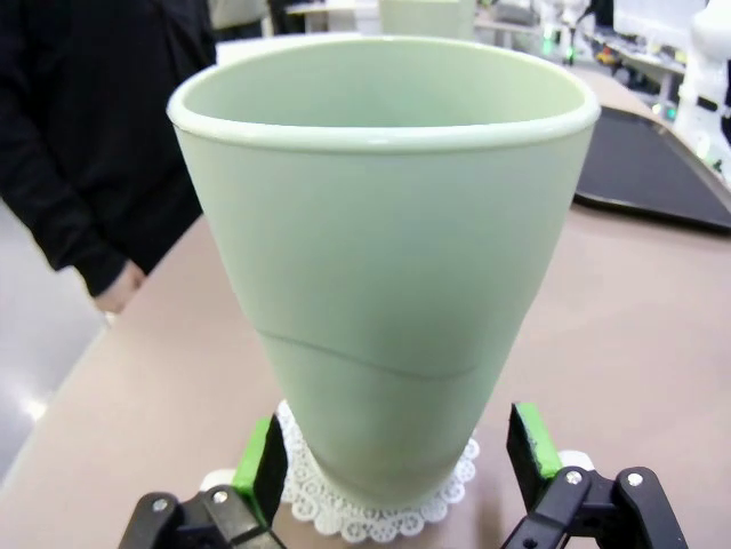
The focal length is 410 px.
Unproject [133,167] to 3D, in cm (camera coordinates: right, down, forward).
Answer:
(-30.3, -14.8, 47.0)

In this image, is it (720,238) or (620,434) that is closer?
(620,434)

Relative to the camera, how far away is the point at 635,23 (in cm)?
158.9

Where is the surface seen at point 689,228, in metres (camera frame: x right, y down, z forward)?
(0.309, -0.050, 0.308)

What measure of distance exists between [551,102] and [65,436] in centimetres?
26.3

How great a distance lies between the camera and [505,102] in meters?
0.10

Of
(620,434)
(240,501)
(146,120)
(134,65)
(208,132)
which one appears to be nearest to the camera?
(208,132)

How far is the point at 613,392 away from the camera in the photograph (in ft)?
0.62

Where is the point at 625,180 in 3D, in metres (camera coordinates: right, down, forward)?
(0.274, -0.106, 0.369)

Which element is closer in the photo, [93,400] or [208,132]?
[208,132]

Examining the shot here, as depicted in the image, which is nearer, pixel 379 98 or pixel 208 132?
pixel 208 132

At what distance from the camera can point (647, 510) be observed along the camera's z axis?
69mm

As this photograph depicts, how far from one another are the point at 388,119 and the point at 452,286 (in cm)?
7.2

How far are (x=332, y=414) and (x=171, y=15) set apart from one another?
0.57 meters

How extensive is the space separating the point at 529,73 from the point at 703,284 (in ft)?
0.91

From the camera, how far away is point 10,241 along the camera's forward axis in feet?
6.73

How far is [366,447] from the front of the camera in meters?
0.11

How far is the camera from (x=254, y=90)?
0.10m

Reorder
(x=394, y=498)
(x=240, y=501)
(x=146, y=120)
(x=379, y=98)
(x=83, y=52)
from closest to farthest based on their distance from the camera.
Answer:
(x=240, y=501), (x=379, y=98), (x=394, y=498), (x=83, y=52), (x=146, y=120)

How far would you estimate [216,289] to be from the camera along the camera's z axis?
26.4 cm

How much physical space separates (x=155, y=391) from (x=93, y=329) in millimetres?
1612

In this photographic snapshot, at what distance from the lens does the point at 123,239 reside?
51.0cm

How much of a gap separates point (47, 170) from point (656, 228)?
2.157 feet
